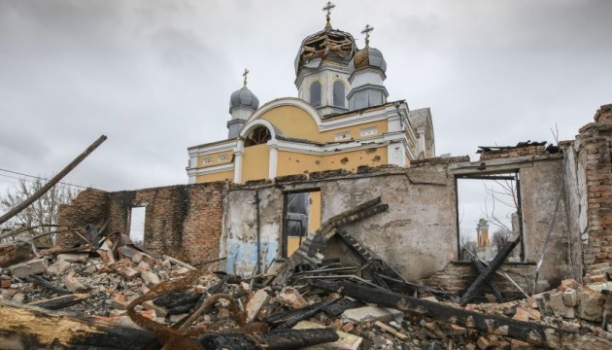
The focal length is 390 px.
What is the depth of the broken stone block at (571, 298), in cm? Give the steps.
Opposite edges: (570, 288), (570, 307)
Real span: about 24.8 cm
Span in the image = 307 - 288 = 19 px
Depth = focal length * real span / span in the image = 390 * 24.8 / 19 = 509.1 cm
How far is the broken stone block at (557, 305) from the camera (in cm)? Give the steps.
Opposite edges: (552, 293), (562, 316)
Real span: about 34.2 cm
Span in the image = sqrt((562 - 552)^2 + (316 - 293)^2) = 25 px
Depth = focal length * real span / span in the image = 390 * 34.2 / 25 = 533.5 cm
